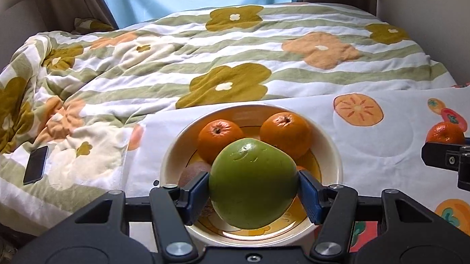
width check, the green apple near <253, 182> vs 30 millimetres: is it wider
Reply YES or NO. YES
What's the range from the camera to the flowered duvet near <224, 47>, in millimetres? Approximately 930 millimetres
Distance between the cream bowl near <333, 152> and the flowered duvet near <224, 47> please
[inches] Approximately 29.6 inches
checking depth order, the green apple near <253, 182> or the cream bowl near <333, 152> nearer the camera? The green apple
